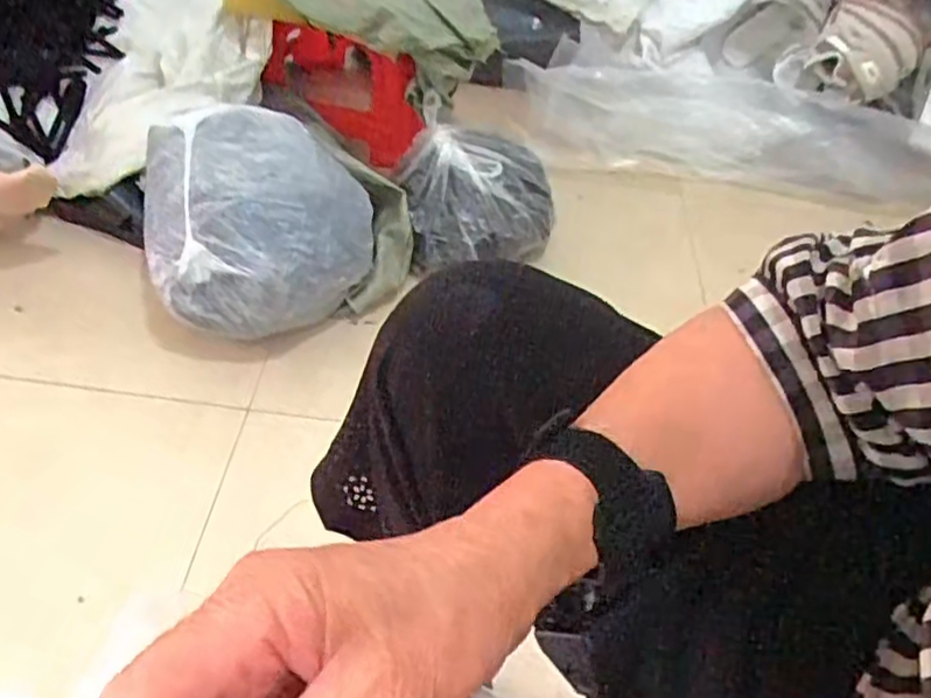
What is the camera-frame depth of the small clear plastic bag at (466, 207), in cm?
104.6
